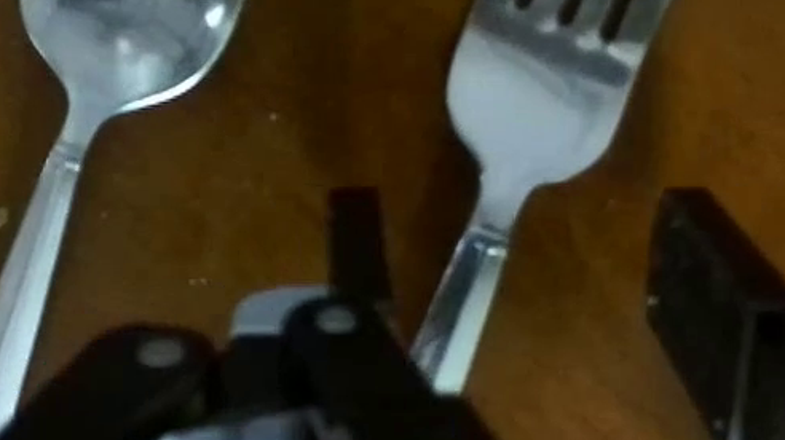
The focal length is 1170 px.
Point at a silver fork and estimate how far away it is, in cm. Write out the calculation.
Location: (552, 45)
Endpoints: (465, 29), (626, 101)
Size in the image = √((626 - 465)² + (101 - 29)²) = 176 px
Actual size ≈ 2.7 cm
Depth = focal length × actual size / size in the image = 1170 × 2.7 / 176 = 17.9 cm
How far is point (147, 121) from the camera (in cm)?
18.2
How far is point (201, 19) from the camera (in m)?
0.169
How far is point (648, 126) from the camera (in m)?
0.182
